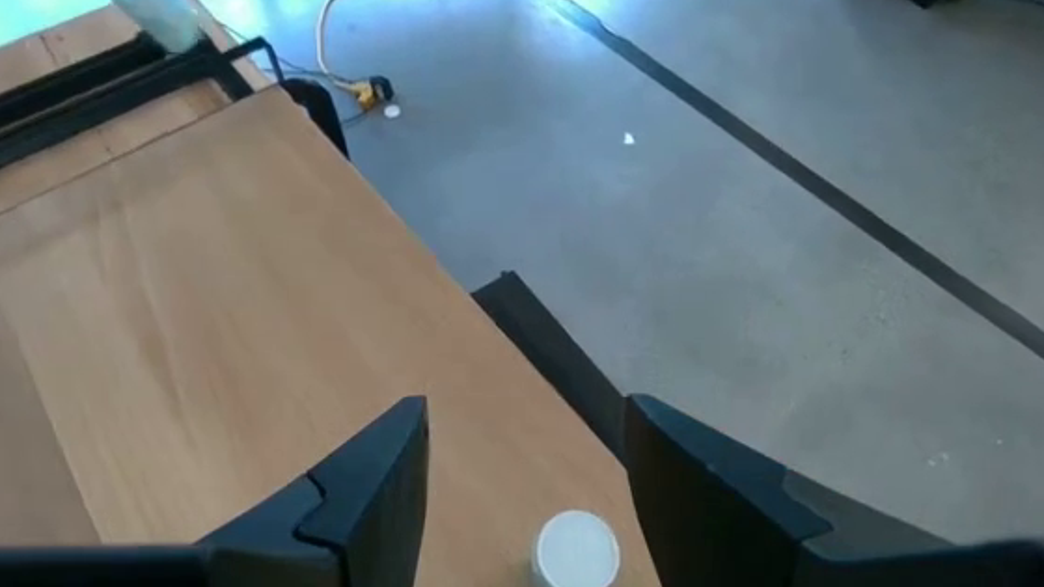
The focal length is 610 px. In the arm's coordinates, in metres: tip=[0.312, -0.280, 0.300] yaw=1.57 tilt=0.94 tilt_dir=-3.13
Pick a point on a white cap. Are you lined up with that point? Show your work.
White cap: pixel (575, 548)
Spot straight below the gripper: (509, 579)
Error right in the image: about 0.019 m
Error up in the image: about -0.001 m
Image right, in the arm's axes = (cos(yaw), sin(yaw)) = (cos(1.57), sin(1.57)) = (0.001, 1.000)
Image up, in the arm's axes = (-sin(yaw), cos(yaw)) = (-1.000, 0.001)
Move = error right * image right + error up * image up = 0.019 * (0.001, 1.000) + (-0.001) * (-1.000, 0.001) = (0.001, 0.019) m
Goal = tip + move = (0.312, -0.280) + (0.001, 0.019) = (0.313, -0.261) m
Distance to move = sqrt(0.001^2 + 0.019^2) = 0.019 m
Lined up (within 0.02 m)? 0.019 < 0.02, so yes
